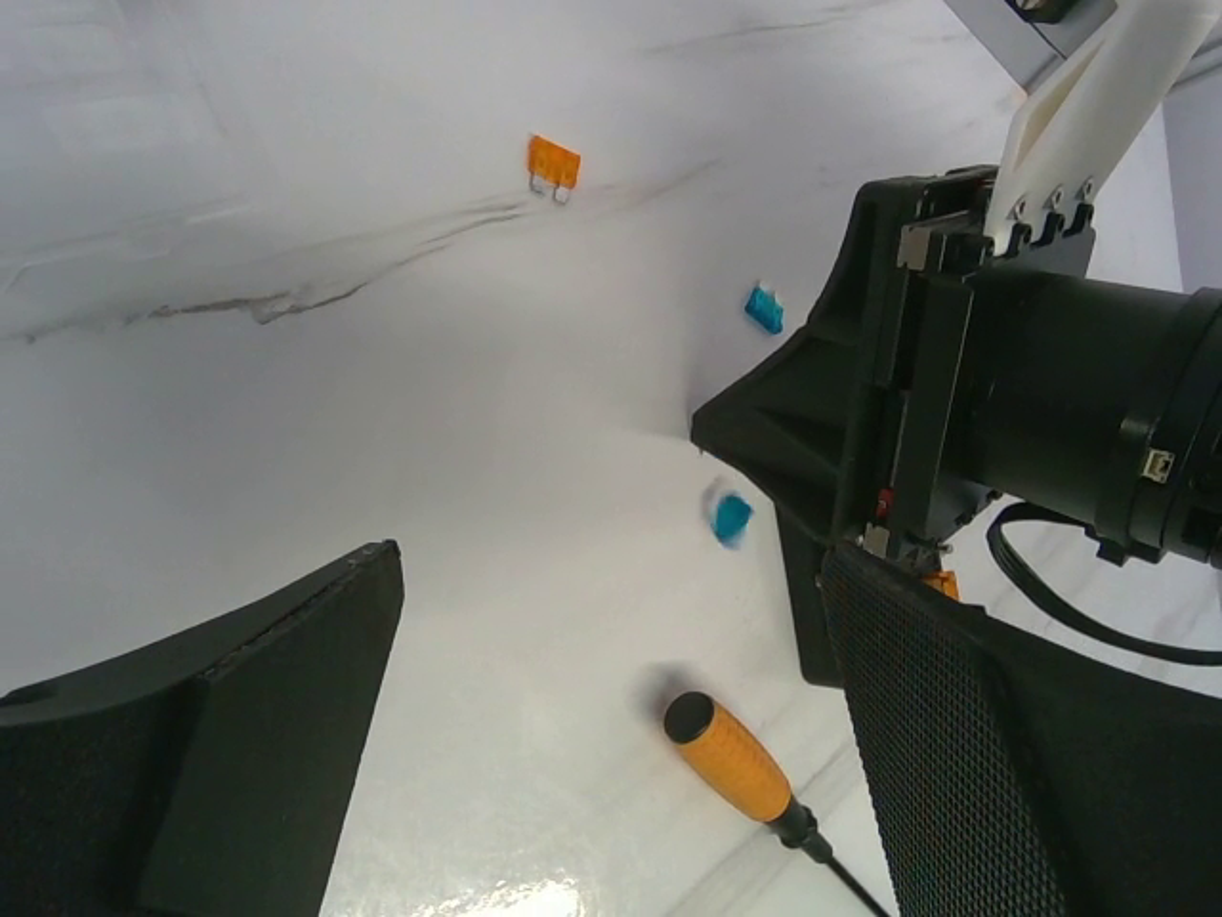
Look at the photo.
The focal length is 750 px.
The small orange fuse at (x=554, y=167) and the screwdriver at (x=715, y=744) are 0.199 m apart.
